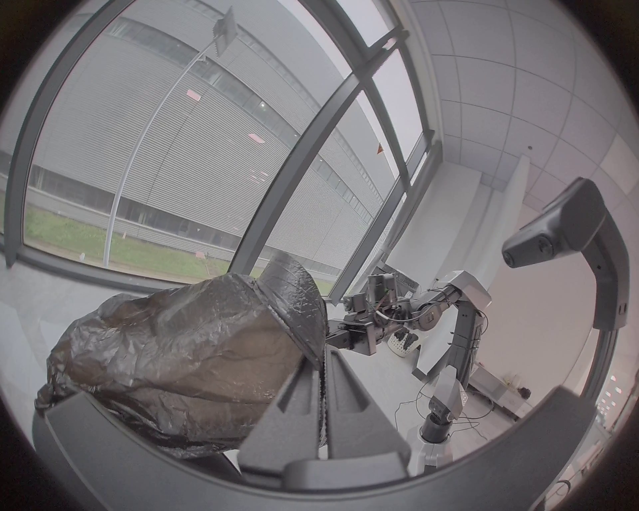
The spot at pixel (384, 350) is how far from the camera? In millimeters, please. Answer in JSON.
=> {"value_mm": 1732}
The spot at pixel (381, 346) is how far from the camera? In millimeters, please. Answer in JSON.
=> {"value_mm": 1788}
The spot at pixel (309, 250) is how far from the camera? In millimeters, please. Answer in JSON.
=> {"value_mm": 1600}
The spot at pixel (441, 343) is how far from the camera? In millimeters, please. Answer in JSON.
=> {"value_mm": 1276}
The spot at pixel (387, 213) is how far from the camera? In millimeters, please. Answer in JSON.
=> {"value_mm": 2050}
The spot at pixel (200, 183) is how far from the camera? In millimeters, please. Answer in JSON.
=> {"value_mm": 751}
